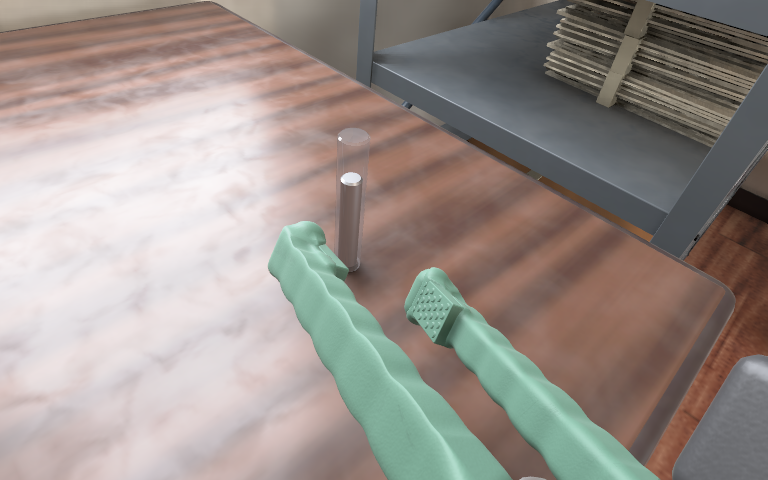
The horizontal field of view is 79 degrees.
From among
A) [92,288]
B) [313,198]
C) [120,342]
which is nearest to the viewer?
[120,342]

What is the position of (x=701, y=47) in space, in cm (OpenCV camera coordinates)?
(35.4, -21.5, 51.7)

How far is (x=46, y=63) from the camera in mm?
491

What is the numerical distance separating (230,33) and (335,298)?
0.578 m

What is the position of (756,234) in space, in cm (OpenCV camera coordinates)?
(128.9, -1.9, 160.3)

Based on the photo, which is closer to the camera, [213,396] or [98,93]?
[213,396]

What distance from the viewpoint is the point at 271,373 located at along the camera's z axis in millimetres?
252

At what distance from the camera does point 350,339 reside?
0.115 metres

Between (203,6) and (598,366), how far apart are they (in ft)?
2.236

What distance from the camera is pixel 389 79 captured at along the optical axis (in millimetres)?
629

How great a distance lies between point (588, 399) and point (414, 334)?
0.338 feet

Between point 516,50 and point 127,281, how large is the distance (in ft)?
2.131

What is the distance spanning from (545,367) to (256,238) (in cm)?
20.7

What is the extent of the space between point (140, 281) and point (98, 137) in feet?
0.606

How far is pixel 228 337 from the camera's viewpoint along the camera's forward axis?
266mm

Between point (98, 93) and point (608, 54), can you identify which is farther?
point (608, 54)

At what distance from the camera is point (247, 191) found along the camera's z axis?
0.365 m

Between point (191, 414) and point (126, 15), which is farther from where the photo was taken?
point (126, 15)

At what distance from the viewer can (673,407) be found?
26.3 cm

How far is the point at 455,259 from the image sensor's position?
33.1 centimetres

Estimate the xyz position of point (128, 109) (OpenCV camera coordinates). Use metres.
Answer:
(-0.242, -0.123, 0.438)

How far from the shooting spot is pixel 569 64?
0.619 meters

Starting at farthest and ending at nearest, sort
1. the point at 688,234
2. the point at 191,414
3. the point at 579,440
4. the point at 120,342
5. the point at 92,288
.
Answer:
the point at 688,234 > the point at 92,288 > the point at 120,342 > the point at 191,414 > the point at 579,440
